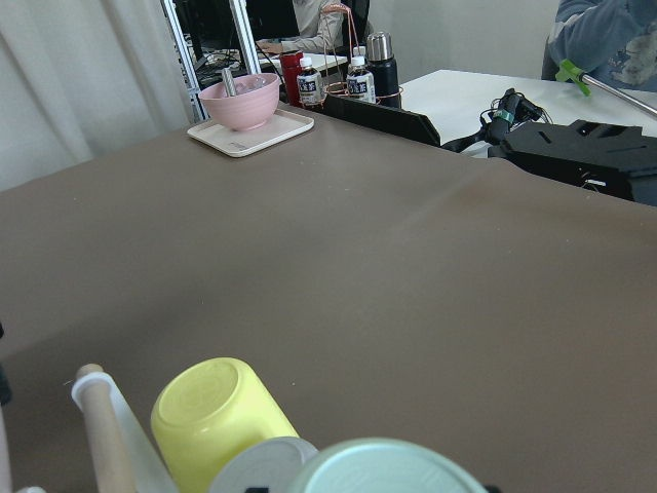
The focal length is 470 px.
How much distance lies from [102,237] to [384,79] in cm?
71.9

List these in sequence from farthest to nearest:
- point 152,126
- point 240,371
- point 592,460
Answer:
1. point 152,126
2. point 592,460
3. point 240,371

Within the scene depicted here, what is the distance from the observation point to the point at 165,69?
174.7 centimetres

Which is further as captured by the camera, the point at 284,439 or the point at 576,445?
the point at 576,445

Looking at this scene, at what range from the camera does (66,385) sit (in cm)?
50.8

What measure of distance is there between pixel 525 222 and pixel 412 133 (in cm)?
36.8

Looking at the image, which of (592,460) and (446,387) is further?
(446,387)

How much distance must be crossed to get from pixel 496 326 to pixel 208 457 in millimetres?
328

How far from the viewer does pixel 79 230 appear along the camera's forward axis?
33.22 inches

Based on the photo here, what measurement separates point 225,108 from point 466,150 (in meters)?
0.550

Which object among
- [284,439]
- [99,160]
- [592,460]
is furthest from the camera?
[99,160]

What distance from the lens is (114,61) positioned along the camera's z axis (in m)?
1.656

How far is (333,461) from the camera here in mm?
138

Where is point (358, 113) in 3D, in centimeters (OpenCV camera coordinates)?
(6.4, -28.8, 104.1)

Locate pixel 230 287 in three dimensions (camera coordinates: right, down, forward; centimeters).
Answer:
(-12.7, 5.4, 60.9)

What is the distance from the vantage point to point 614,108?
3.571 ft

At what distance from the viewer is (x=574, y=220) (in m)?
0.592

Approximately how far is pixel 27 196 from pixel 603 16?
139.2cm

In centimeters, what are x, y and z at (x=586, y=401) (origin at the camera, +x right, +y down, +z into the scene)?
(20.6, 12.5, 38.1)

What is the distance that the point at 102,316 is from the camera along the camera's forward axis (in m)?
0.605

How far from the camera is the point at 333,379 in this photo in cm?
44.9

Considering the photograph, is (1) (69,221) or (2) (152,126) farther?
(2) (152,126)

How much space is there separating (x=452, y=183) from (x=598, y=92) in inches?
28.43
